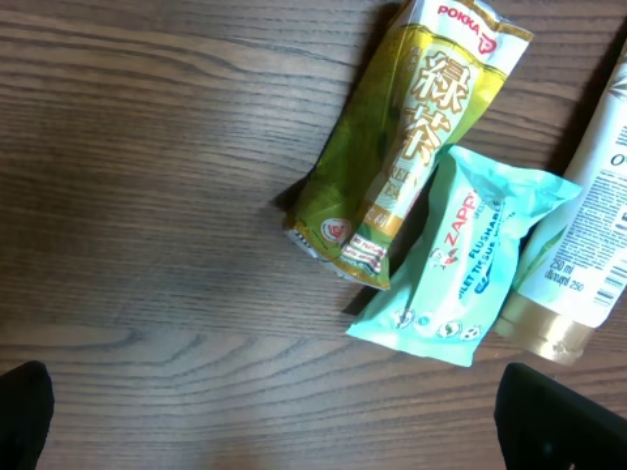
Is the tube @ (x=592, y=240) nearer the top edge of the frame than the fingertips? Yes.
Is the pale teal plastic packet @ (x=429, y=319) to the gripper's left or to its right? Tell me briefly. Easy: right.
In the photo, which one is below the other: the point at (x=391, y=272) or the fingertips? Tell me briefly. In the photo, the fingertips are below the point at (x=391, y=272).
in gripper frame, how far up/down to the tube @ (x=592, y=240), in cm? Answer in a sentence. In the end effector's frame, the vertical correction needed to align with the tube @ (x=592, y=240) is 2.4 cm down.
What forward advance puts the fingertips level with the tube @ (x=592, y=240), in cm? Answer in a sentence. That'd be 12.2 cm.
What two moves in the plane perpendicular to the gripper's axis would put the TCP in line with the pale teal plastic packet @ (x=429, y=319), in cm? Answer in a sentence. Go 8.9 cm to the right and 7.0 cm down.
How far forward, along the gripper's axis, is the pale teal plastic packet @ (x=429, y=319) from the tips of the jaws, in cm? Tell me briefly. 11.7 cm.
